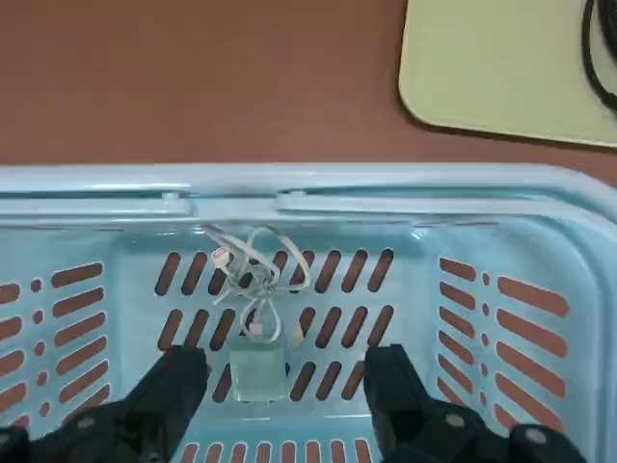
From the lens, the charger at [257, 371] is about 29 cm away.
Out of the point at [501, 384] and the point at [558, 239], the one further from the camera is the point at [501, 384].
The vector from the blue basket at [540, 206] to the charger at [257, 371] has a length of 23 cm.
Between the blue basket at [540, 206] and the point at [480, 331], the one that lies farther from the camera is the point at [480, 331].
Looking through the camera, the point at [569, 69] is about 30 cm away.
